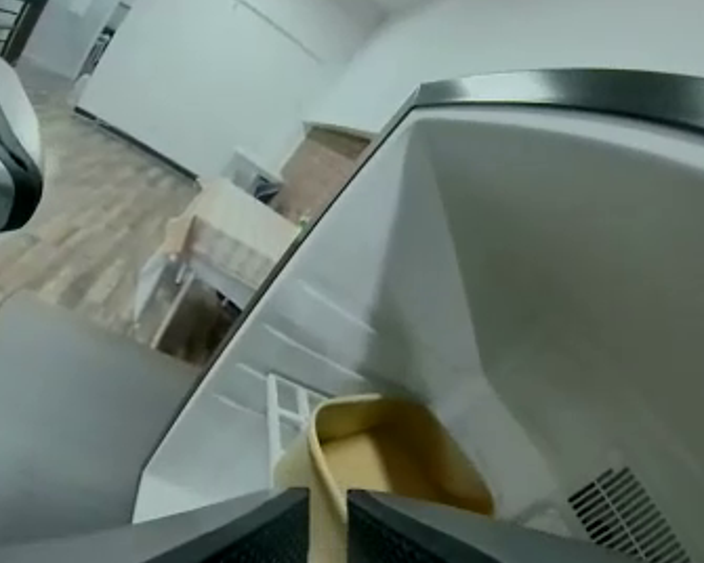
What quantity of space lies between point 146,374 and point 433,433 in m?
0.442

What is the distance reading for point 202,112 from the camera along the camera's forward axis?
10.457 feet

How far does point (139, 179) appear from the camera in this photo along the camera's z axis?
8.637ft

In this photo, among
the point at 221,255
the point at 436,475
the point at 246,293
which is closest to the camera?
the point at 436,475

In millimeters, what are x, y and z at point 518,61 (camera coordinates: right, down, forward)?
(523, -708, 869)

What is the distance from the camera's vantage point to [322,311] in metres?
0.217

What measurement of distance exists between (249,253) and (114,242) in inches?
49.48

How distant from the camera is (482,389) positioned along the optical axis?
0.891 ft

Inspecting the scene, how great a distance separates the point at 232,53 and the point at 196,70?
1.390 feet

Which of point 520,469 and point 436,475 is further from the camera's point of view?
point 436,475

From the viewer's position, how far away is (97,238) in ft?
5.388

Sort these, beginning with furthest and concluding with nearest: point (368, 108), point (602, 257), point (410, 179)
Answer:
point (368, 108) → point (410, 179) → point (602, 257)

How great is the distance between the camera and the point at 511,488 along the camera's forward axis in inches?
7.97

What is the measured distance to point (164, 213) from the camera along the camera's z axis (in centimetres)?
247.8

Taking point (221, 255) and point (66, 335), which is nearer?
point (66, 335)

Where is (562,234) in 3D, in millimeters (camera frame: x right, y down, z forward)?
(78, -19, 108)

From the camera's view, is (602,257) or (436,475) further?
(436,475)

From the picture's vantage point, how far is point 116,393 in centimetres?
36.7

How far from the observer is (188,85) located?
3021mm

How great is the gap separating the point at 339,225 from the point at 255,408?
0.164 m

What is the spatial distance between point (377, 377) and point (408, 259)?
105 millimetres

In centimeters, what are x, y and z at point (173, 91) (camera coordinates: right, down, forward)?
(-191.0, -216.0, 300.4)

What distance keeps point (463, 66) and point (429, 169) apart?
4.232 feet
